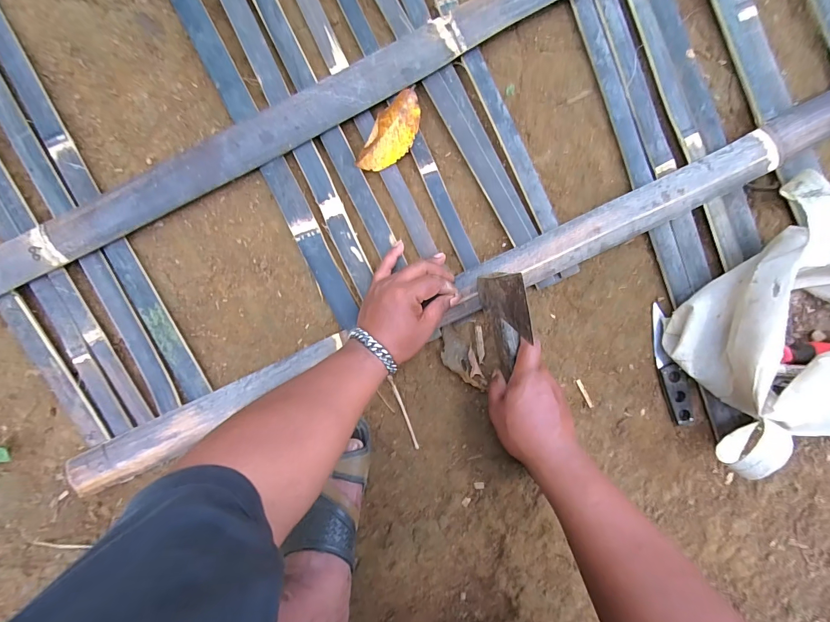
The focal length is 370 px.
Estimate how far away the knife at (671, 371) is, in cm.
46.4
